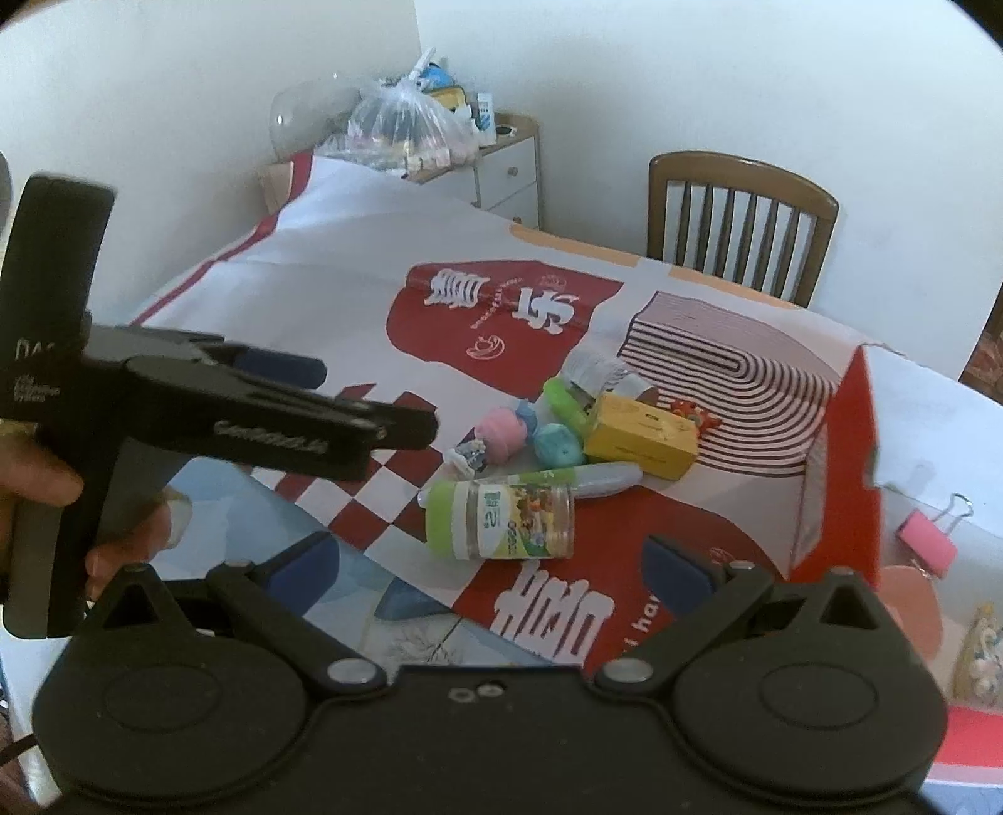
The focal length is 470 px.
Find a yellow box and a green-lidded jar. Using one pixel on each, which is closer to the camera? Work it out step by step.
Yellow box: at (649, 437), depth: about 27.6 cm
Green-lidded jar: at (471, 519), depth: about 24.6 cm
Depths: 24.6 < 27.6
Closer: green-lidded jar
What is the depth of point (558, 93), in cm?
93.7
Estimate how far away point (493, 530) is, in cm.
24.5
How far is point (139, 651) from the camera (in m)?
0.05
